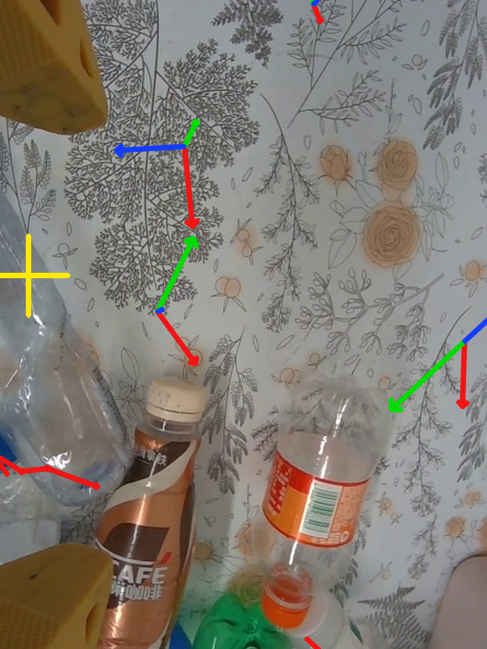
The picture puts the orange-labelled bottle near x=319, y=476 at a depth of 23.0 cm.
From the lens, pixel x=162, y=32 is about 21.6 cm away.
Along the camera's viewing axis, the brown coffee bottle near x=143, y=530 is 22.2 cm out.
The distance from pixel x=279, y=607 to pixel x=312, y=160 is 27.1 cm.
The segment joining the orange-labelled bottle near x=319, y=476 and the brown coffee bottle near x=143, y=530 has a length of 9.6 cm.
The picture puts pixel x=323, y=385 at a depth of 24.7 cm.
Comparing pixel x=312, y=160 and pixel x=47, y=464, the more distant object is pixel x=312, y=160.
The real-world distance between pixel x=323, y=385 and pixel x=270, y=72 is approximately 17.4 cm.
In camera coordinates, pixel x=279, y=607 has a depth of 26.3 cm.
